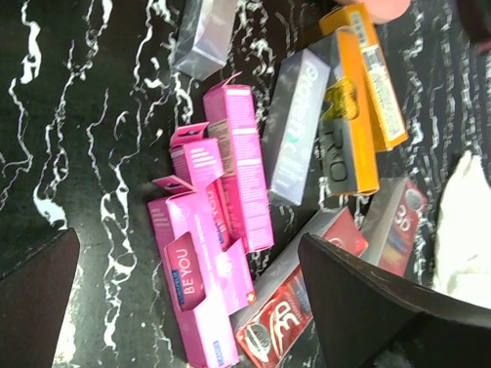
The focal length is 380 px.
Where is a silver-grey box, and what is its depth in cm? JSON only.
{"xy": [204, 42], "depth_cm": 34.0}
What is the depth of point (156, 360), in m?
0.342
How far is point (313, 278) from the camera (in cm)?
13.4
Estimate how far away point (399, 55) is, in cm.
57.9
